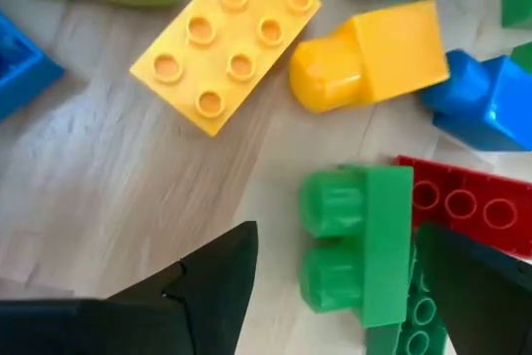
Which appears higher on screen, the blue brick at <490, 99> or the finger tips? the blue brick at <490, 99>
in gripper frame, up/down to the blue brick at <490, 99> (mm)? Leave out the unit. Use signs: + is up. 42
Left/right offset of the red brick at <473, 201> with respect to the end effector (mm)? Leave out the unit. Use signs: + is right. 61
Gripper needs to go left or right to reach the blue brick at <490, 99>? right
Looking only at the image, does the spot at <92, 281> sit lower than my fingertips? yes
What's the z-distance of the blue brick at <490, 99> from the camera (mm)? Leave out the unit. 138
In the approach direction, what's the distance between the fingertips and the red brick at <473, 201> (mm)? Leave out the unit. 33
